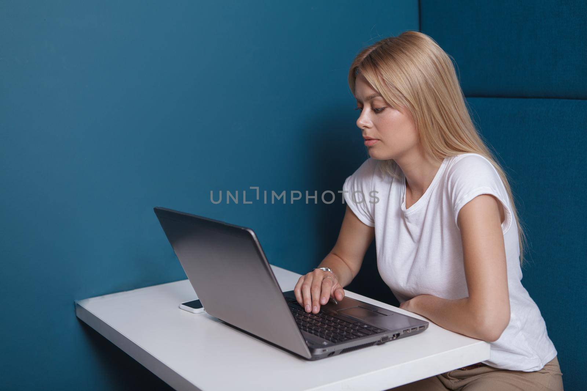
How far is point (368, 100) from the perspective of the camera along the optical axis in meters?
1.23

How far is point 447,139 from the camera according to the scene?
1.21 meters

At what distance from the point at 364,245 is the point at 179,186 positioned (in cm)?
52

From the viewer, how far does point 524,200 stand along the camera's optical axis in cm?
146

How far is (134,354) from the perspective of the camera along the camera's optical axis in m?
1.01

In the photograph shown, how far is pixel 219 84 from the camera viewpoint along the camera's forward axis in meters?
1.49

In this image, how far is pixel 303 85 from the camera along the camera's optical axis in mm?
1646

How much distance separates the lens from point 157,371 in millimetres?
932

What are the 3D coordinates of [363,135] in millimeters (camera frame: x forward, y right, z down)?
(1268, 162, -140)

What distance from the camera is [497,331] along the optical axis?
0.97m

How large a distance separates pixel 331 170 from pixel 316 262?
305 mm

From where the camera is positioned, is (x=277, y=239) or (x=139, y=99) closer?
(x=139, y=99)

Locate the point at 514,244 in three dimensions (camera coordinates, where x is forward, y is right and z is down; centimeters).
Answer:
(120, 48, 11)

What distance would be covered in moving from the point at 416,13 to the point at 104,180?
1.18 meters

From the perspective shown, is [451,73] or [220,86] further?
[220,86]

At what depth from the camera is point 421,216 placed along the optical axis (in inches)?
48.3

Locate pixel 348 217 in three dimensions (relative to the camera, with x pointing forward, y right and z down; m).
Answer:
(1.46, 0.15, 0.06)

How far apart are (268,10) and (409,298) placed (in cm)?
88

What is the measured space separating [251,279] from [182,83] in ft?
2.39

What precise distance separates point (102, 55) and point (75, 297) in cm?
59

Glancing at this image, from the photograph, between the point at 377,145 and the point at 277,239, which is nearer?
the point at 377,145
